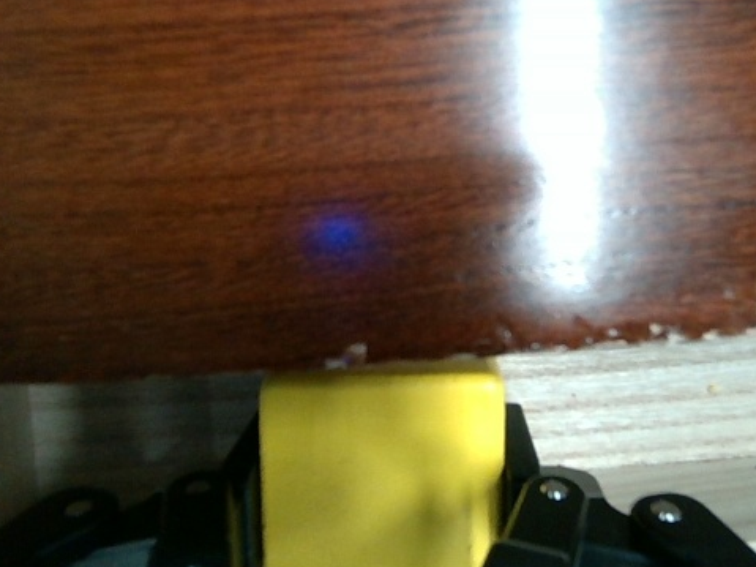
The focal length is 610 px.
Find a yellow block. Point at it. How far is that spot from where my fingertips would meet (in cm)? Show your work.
Where the fingertips would meet: pixel (396, 436), depth ~ 16.4 cm
Yellow block: pixel (381, 457), depth ~ 12.7 cm
Forward = object depth - fingertip depth = 12.7 - 16.4 = -3.7 cm
Right of the fingertips ~ -0.1 cm
Down from the fingertips ~ -0.9 cm
Straight-line distance = sqrt(forward**2 + right**2 + down**2) = sqrt((-3.7)**2 + (-0.1)**2 + (-0.9)**2) = 3.8 cm
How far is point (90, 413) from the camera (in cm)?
16.6
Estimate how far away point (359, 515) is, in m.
0.127
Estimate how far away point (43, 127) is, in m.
0.079
